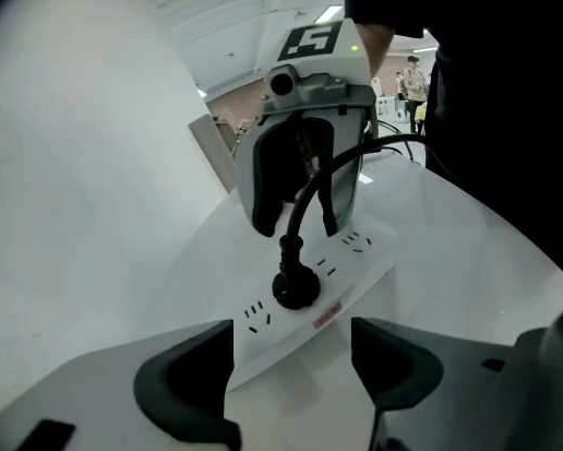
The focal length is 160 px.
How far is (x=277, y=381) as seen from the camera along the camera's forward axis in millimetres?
102

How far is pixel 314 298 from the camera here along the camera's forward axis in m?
0.116

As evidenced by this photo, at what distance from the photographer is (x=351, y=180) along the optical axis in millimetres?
94

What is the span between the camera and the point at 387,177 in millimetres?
250

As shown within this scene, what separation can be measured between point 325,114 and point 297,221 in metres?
0.093

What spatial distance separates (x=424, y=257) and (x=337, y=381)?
0.143 meters

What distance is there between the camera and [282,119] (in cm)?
13.3

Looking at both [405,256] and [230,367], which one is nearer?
[230,367]

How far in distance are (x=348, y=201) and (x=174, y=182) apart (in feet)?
1.955

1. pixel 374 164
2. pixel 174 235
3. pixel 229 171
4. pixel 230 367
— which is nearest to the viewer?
pixel 230 367

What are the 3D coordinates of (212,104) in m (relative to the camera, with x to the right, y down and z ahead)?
(-2.188, -3.795, 4.436)

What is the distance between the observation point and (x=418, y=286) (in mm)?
115

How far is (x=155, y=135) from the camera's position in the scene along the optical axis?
47.6cm

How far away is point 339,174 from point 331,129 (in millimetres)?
42

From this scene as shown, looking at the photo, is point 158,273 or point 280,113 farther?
point 158,273

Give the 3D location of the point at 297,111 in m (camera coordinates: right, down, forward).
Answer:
(0.012, -0.100, 0.131)

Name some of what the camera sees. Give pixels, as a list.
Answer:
- white power strip (326,287)

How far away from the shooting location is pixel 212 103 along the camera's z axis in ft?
14.502
